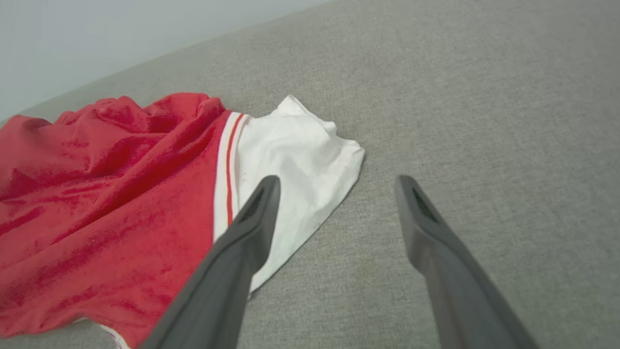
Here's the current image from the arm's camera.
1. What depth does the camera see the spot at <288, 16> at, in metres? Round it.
approx. 0.41 metres
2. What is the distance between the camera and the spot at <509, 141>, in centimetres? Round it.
approx. 18 centimetres
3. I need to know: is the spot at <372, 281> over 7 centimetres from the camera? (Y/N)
Y
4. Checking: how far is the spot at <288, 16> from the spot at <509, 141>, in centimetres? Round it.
approx. 35 centimetres
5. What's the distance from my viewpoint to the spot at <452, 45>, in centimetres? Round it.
approx. 25 centimetres
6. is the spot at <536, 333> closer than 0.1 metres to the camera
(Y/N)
N
